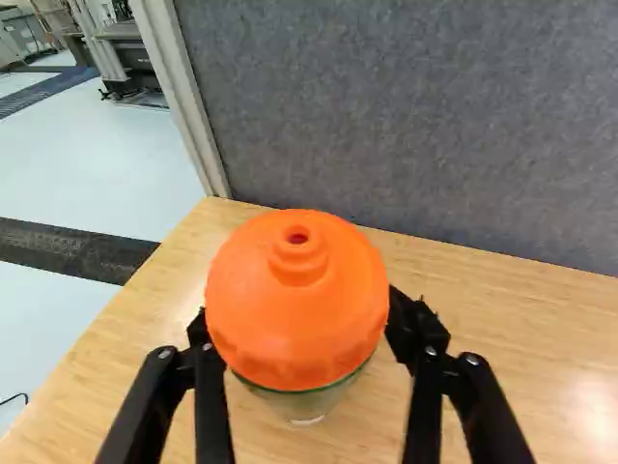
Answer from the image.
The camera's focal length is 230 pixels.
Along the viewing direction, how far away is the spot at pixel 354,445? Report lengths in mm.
The estimated depth of the spot at pixel 354,445 from the camera is 205 mm.
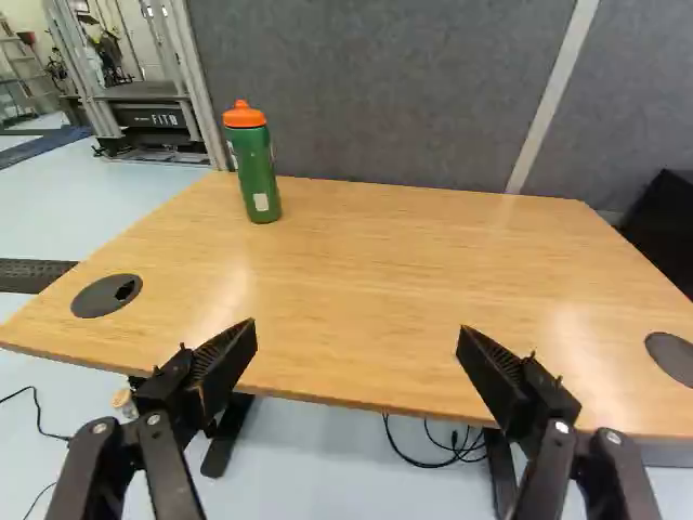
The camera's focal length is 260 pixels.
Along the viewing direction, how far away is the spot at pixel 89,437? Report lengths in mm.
The estimated depth of the spot at pixel 89,437 from the camera is 92 mm.
